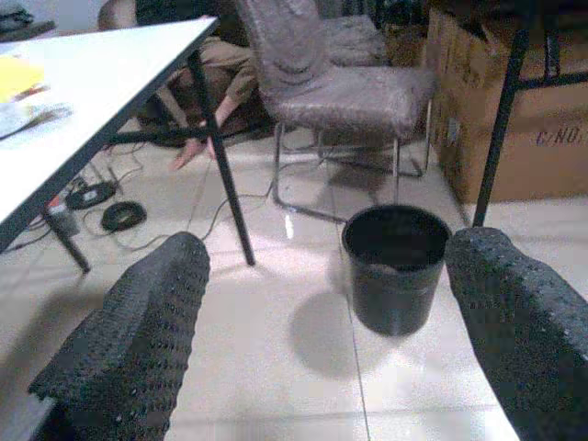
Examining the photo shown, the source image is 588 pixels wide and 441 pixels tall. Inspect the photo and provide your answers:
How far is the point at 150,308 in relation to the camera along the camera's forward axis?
0.223 feet

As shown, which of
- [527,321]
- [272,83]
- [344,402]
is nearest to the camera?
[527,321]

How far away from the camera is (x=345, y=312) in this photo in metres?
1.025

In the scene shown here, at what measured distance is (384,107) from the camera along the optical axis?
1.017 metres

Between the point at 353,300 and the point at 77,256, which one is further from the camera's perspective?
the point at 77,256

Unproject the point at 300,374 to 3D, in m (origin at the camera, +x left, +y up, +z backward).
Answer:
(-0.011, -0.381, -0.909)

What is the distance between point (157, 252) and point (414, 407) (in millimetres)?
896

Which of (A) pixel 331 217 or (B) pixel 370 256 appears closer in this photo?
(B) pixel 370 256

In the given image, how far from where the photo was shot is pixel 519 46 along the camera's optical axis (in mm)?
812

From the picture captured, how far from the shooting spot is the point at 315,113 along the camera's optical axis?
1.088 metres

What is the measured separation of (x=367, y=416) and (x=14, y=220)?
2.562ft

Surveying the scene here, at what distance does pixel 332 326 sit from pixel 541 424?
3.173 ft

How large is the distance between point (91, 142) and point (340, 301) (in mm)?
802

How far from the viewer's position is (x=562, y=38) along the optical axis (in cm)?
91.7

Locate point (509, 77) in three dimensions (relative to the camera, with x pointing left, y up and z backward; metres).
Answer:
(-0.495, 0.328, -0.857)

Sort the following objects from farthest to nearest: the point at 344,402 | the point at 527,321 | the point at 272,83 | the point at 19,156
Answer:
1. the point at 272,83
2. the point at 344,402
3. the point at 19,156
4. the point at 527,321

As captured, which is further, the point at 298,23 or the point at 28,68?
the point at 298,23

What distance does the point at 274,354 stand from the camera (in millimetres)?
956

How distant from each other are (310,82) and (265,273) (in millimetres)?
635

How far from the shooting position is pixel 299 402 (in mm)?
861

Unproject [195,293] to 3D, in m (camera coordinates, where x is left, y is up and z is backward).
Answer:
(0.025, -0.019, -0.093)

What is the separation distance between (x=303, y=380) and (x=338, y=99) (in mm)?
777

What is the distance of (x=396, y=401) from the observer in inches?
32.96
